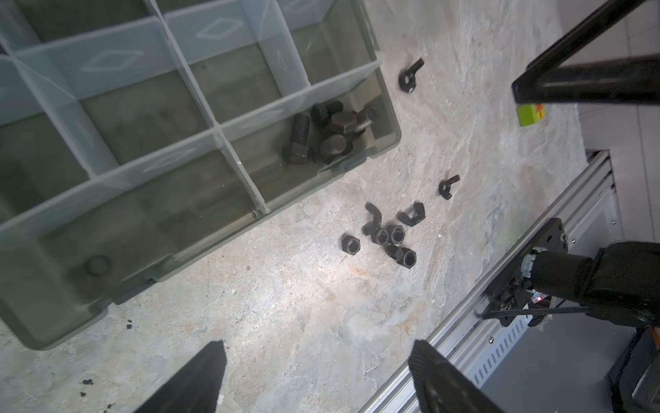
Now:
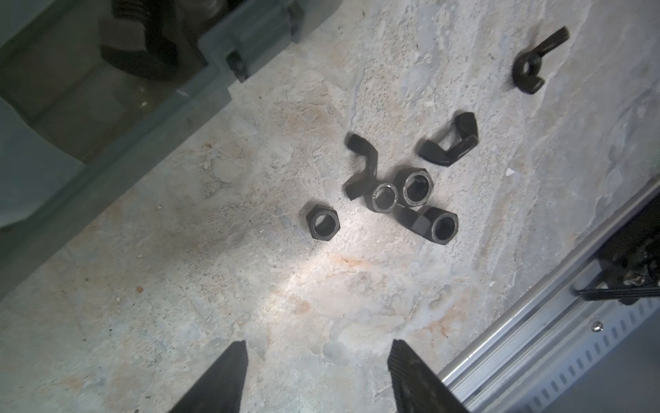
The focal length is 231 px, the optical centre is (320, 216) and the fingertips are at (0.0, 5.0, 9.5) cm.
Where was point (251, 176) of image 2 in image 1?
[319, 214]
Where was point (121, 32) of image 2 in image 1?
[300, 149]
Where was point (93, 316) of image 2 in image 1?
[217, 280]
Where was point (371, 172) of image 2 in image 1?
[377, 222]
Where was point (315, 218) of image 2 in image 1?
[348, 241]
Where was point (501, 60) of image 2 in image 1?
[434, 182]
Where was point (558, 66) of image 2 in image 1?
[458, 189]
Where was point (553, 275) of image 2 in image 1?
[465, 301]
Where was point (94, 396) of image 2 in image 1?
[195, 341]
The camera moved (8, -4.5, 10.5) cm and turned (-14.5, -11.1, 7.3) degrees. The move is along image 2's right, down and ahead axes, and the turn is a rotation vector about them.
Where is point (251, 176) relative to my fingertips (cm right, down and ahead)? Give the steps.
Match in image 1: (319, 214)
Lens distortion: small
Corrected for the turn = (319, 214) rotated by (14.5, 11.1, -7.3) degrees = (361, 151)
Parallax in x = 361 − 251 = 110 px
Pixels from centre = 361 − 320 = 41 px
Depth = (focal length × move right − pixels from centre × move ahead) / parallax = (231 × 8 − 41 × 10.5) / 110 = (1848 − 430.5) / 110 = 1417.5 / 110 = 12.9 cm
Right of the camera = (x − centre x) × depth / focal length = (251 − 320) × 12.9 / 231 = -3.9 cm
Down from the camera = (y − centre y) × depth / focal length = (176 − 216) × 12.9 / 231 = -2.2 cm
Offset = (right, down, depth) − fingertips = (-3.9, -2.2, 12.9) − (0.0, 5.0, 9.5) = (-3.9, -7.2, 3.4) cm
Between the fingers? no
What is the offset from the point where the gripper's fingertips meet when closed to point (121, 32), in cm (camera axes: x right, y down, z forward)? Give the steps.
Match in image 1: (300, 149)
Lens distortion: small
Corrected for the turn = (300, 149) rotated by (14.5, 11.1, -7.3) degrees = (332, 80)
Parallax in x = 332 − 121 = 211 px
Pixels from centre = 332 − 320 = 12 px
Depth = (focal length × move right − pixels from centre × move ahead) / parallax = (231 × 8 − 12 × 10.5) / 211 = (1848 − 126) / 211 = 1722 / 211 = 8.2 cm
Right of the camera ≈ -7.0 cm
Down from the camera ≈ -6.1 cm
Offset = (right, down, depth) − fingertips = (-7.0, -6.1, 8.2) − (0.0, 5.0, 9.5) = (-7.0, -11.1, -1.3) cm
Between the fingers? no
